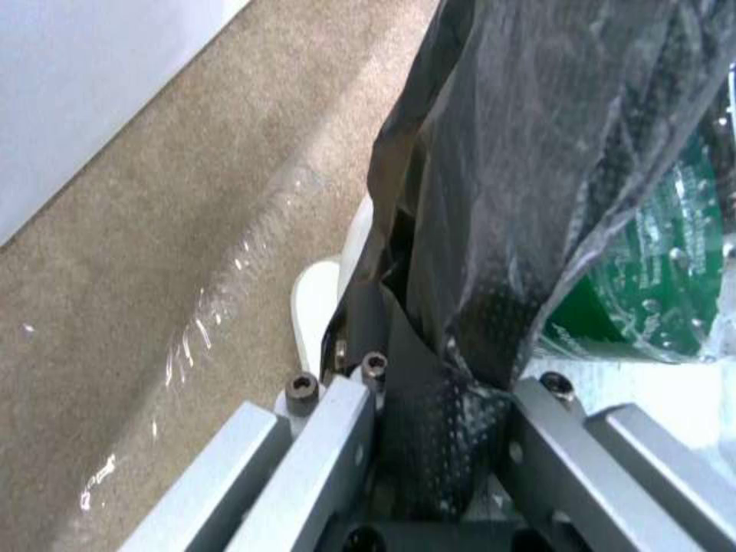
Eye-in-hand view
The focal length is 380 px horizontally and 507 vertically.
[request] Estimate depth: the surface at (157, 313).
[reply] 0.36 m from the camera.
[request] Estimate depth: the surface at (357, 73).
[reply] 0.54 m from the camera.
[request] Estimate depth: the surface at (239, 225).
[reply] 0.41 m from the camera.
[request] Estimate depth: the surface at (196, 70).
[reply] 0.43 m from the camera.
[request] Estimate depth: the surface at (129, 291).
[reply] 0.35 m from the camera.
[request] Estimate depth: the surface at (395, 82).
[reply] 0.58 m from the camera.
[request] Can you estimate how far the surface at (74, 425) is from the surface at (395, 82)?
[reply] About 0.51 m apart.
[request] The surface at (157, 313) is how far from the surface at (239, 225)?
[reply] Approximately 0.11 m.
